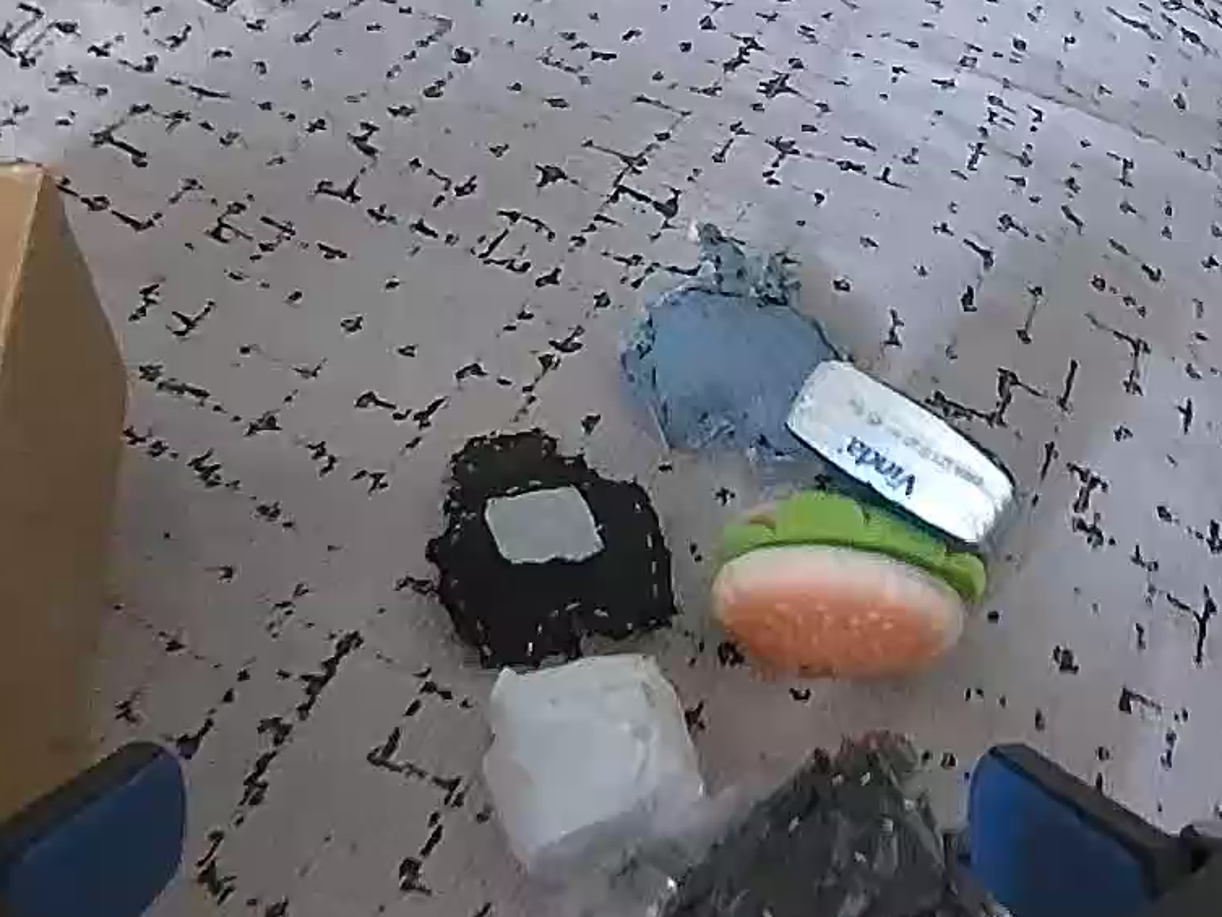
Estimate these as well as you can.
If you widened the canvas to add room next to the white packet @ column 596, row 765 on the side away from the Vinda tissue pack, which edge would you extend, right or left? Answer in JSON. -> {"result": "left"}
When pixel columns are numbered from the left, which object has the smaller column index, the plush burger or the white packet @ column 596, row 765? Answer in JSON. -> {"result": "the white packet"}
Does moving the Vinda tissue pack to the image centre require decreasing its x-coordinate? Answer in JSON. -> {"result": "yes"}
